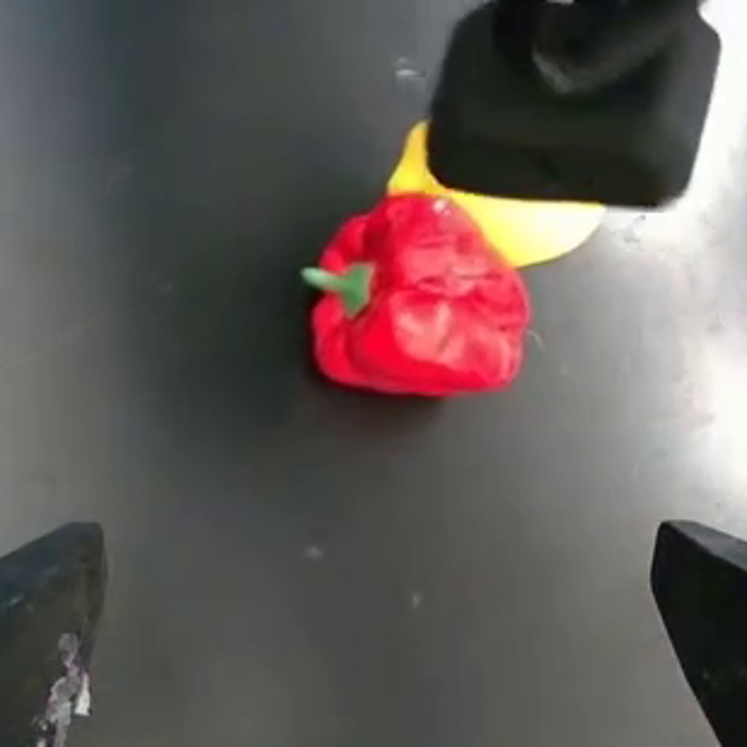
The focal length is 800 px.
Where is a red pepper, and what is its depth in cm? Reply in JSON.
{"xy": [424, 300], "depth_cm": 26.3}
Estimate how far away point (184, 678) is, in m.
0.266
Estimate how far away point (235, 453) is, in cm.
29.0
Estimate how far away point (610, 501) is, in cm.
34.3
